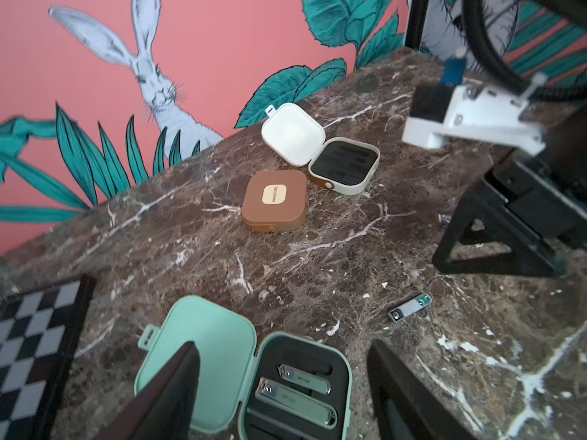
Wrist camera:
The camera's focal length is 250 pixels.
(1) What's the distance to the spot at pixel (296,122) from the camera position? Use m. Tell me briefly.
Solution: The distance from the camera to the spot at pixel (296,122) is 0.472 m.
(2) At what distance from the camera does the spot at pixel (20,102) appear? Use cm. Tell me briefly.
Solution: The z-distance from the camera to the spot at pixel (20,102) is 38.2 cm.
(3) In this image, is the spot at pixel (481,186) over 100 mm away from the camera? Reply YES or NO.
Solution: YES.
